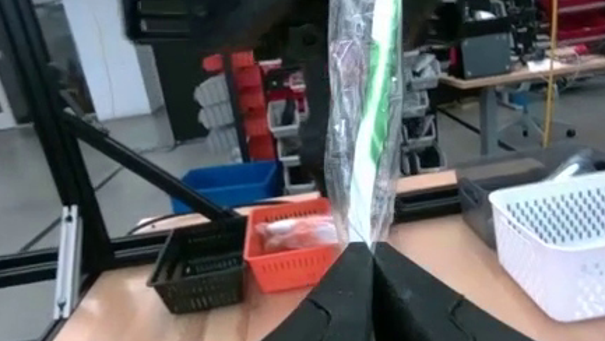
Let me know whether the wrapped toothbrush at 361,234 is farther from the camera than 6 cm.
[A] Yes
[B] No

A

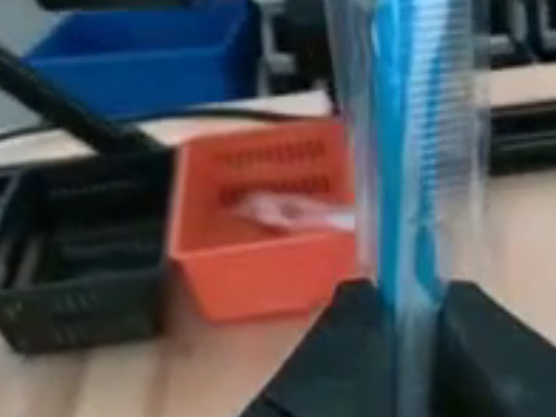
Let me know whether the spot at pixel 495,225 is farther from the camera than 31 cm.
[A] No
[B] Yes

B

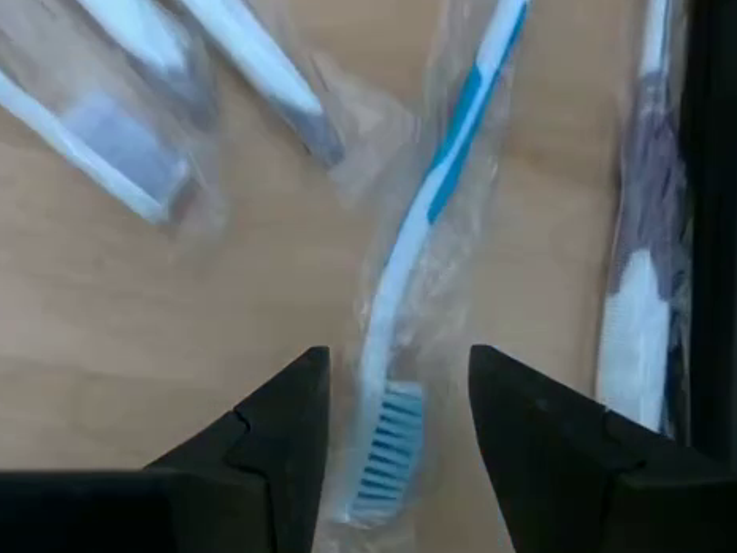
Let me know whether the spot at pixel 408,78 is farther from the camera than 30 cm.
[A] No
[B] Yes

A

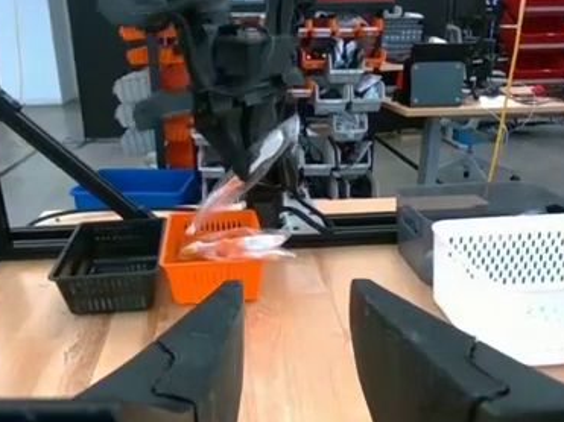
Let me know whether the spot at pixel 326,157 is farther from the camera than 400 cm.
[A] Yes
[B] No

B

